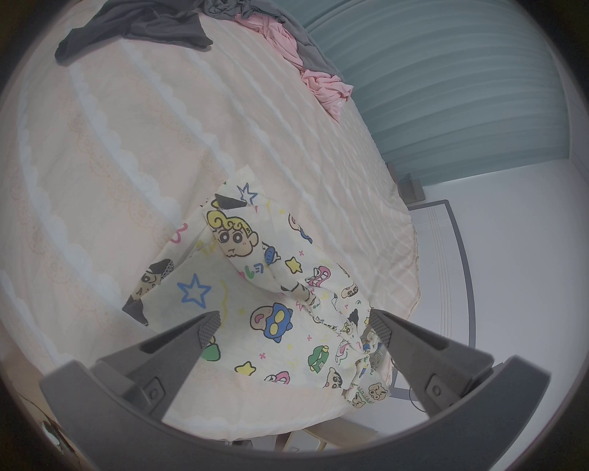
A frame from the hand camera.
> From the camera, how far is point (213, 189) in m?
0.141
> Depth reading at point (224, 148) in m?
0.154
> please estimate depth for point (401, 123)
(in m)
0.983
